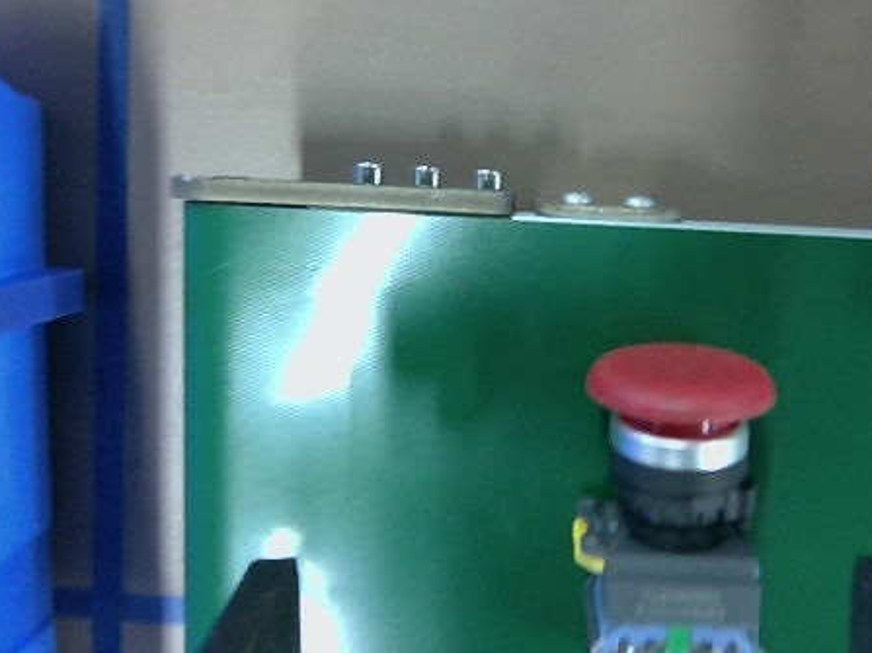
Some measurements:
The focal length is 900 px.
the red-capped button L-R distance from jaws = 2.2 centimetres to the right
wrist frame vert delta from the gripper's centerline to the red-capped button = 2.2 centimetres up
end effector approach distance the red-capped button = 4.5 centimetres
